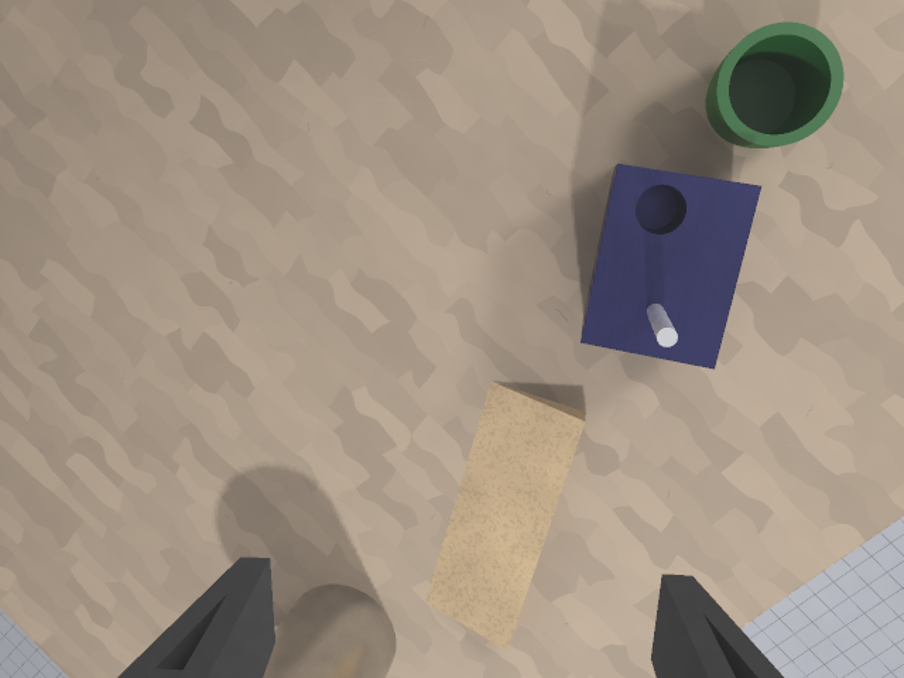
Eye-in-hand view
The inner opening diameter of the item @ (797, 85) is 0.040 m.
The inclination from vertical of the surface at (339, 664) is 0°.
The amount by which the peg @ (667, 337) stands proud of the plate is 0.055 m.
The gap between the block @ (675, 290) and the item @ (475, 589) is 0.051 m.
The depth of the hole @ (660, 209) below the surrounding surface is 0.039 m.
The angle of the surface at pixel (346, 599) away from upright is 0°.
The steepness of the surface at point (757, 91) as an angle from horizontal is 0°.
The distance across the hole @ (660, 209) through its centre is 0.021 m.
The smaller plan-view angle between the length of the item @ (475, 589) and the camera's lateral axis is 75°.
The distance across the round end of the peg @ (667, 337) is 0.007 m.
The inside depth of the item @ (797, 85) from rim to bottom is 0.047 m.
